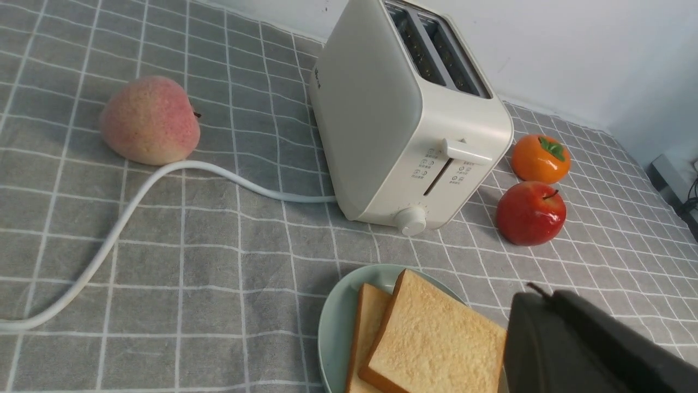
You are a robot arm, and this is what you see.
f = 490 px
Which has the larger distance to the camera, the plate seen at (335,322) or pixel (599,165)?
Answer:
Pixel (599,165)
Pixel (246,259) or pixel (442,255), farther from camera?
Answer:
Pixel (442,255)
How far away from the viewer does pixel (3,146) sit in m?
Answer:
0.379m
I'd like the distance from the camera to pixel (103,183). [m]
Answer:
0.404m
Give me the range from the camera to pixel (264,375). [m]
Answer:
0.365m
Taking depth into account, what's the distance between pixel (202,365) and the plate seen at (335,322) in m?
Answer:
0.112m
camera to pixel (202,365) distance pls
[m]
Answer:
0.352m
How far apart, point to point, are pixel (246,259) and pixel (264,375) in m?
Answer:
0.104m
